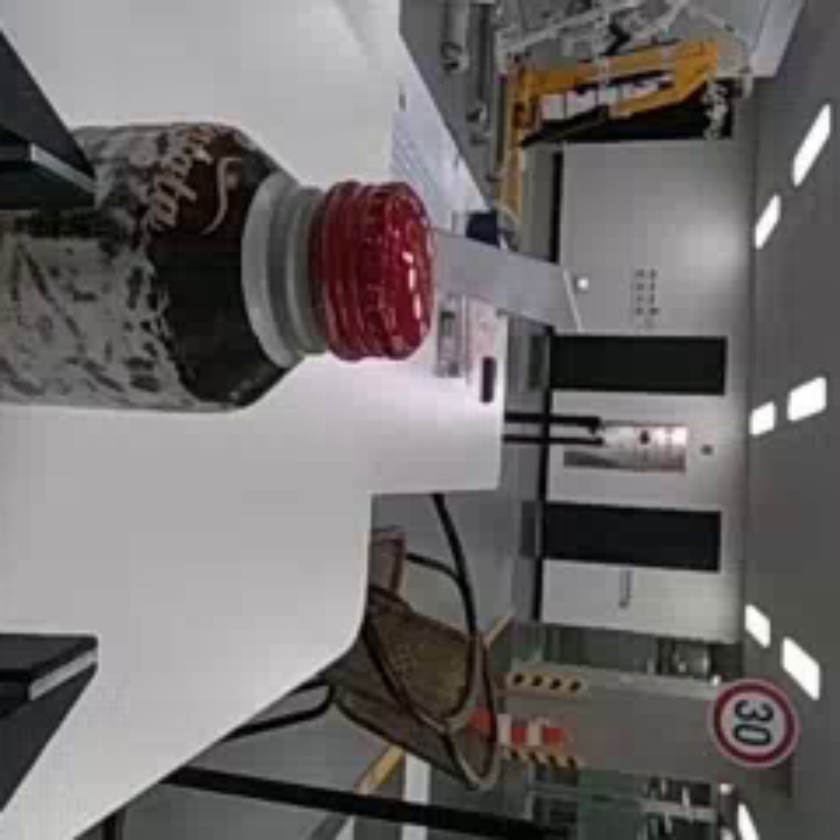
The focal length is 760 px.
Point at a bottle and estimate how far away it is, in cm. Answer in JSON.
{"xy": [148, 302], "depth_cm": 14.7}
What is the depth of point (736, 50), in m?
5.23
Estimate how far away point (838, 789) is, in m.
4.87
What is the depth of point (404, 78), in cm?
96.1
